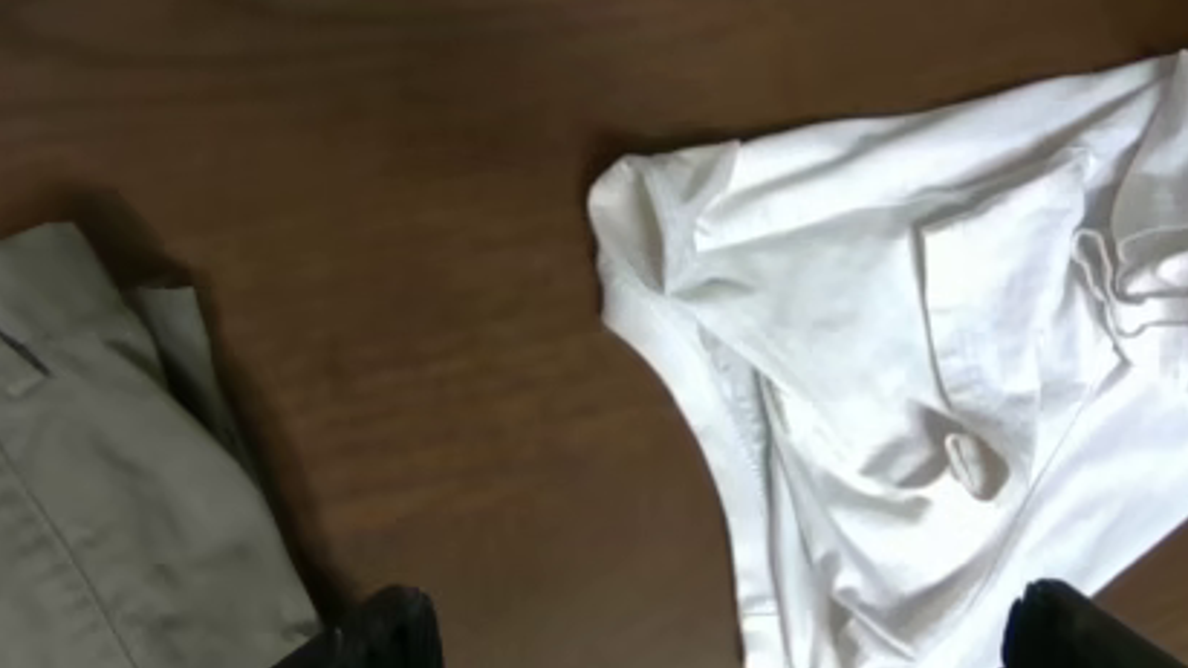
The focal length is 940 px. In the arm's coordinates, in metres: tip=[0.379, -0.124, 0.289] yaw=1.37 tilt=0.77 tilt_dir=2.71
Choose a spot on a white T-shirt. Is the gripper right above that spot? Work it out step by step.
White T-shirt: pixel (992, 310)
Spot straight below the gripper: (556, 590)
Error right in the image ≈ 0.185 m
Error up in the image ≈ 0.121 m
Image right, in the arm's axes = (cos(yaw), sin(yaw)) = (cos(1.37), sin(1.37)) = (0.199, 0.980)
Image up, in the arm's axes = (-sin(yaw), cos(yaw)) = (-0.980, 0.199)
Move = error right * image right + error up * image up = 0.185 * (0.199, 0.980) + 0.121 * (-0.980, 0.199) = (-0.082, 0.205) m
Target = tip + move = (0.379, -0.124) + (-0.082, 0.205) = (0.297, 0.081) m
Length of the move = sqrt((-0.082)^2 + 0.205^2) = 0.221 m
Lined up (within 0.02 m)? 0.221 >= 0.02, so no
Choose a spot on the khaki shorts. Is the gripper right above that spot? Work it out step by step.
Khaki shorts: pixel (47, 588)
Spot straight below the gripper: (556, 590)
Error right in the image ≈ -0.148 m
Error up in the image ≈ -0.001 m
Image right, in the arm's axes = (cos(yaw), sin(yaw)) = (cos(1.37), sin(1.37)) = (0.199, 0.980)
Image up, in the arm's axes = (-sin(yaw), cos(yaw)) = (-0.980, 0.199)
Move = error right * image right + error up * image up = -0.148 * (0.199, 0.980) + (-0.001) * (-0.980, 0.199) = (-0.028, -0.145) m
Target = tip + move = (0.379, -0.124) + (-0.028, -0.145) = (0.351, -0.269) m
Length of the move = sqrt((-0.028)^2 + (-0.145)^2) = 0.148 m
Lined up (within 0.02 m)? 0.148 >= 0.02, so no
